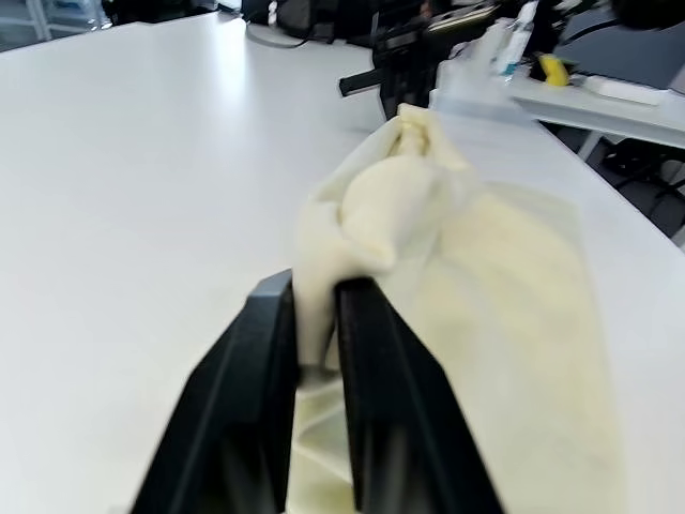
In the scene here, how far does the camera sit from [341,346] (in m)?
0.066

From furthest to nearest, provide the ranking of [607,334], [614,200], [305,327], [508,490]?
[614,200] > [607,334] > [508,490] > [305,327]

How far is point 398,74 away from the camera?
0.249 meters

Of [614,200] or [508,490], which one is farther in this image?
[614,200]

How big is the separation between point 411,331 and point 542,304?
15.1 centimetres

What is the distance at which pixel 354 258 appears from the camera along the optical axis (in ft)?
0.254

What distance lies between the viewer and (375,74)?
26.1 cm

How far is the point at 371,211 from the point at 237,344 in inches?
1.97

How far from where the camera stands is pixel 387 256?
0.270ft

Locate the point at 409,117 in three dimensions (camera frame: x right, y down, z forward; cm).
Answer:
(3.8, -8.7, 18.2)

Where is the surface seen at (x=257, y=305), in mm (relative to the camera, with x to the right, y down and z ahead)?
(-18, 7, 69)

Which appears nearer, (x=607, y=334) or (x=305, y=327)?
(x=305, y=327)

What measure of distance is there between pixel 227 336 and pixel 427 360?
4.0cm

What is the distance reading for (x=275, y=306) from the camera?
69mm

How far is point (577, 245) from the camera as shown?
0.232 m

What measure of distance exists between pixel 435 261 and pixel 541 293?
63 millimetres

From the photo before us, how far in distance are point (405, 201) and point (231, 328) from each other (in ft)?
0.205

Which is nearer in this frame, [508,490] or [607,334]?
[508,490]

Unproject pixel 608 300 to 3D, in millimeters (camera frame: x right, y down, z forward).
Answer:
(157, 17, 191)

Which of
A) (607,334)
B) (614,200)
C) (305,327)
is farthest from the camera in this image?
(614,200)

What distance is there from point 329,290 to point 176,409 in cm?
3.8

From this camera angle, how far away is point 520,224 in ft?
0.779

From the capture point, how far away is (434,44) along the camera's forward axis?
23.6 centimetres
